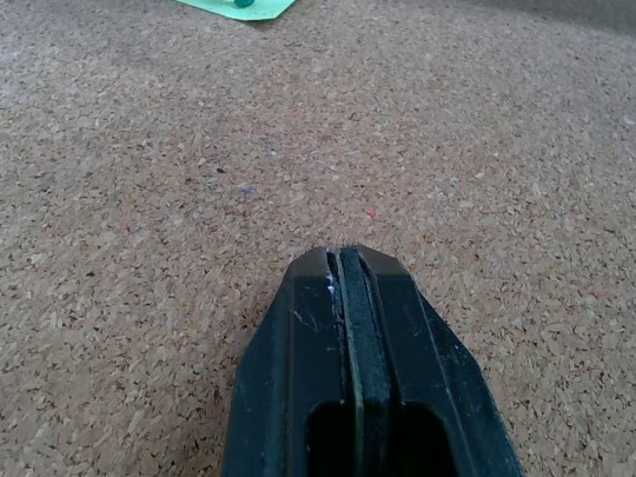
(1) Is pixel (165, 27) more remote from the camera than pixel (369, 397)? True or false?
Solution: True.
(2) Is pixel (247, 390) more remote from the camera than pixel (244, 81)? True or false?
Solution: False.
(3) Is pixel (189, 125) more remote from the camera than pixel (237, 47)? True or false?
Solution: False.
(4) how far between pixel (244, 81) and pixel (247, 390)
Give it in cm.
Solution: 11.0
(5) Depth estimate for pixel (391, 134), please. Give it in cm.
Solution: 14.1
